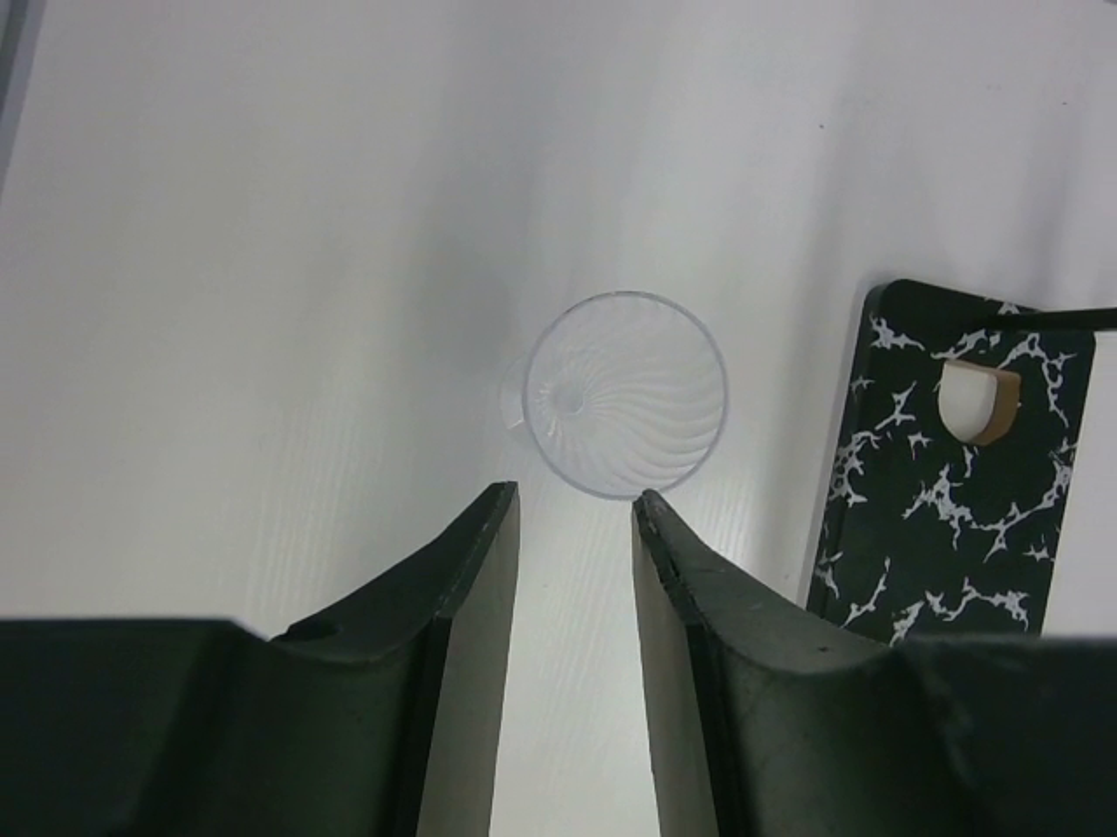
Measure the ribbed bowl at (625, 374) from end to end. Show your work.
Real size ≈ 5.4 cm
Opposite edges: (623, 292), (623, 497)
Size in the image = 497 - 292 = 205 px
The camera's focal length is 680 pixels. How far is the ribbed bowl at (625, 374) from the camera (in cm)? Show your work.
Distance = focal length × real size / size in the image = 680 × 5.4 / 205 = 17.9 cm
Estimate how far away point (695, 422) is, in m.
0.19
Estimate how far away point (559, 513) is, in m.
0.38
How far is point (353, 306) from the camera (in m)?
0.37
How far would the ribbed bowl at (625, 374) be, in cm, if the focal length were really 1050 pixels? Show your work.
Distance = focal length × real size / size in the image = 1050 × 5.4 / 205 = 27.7 cm
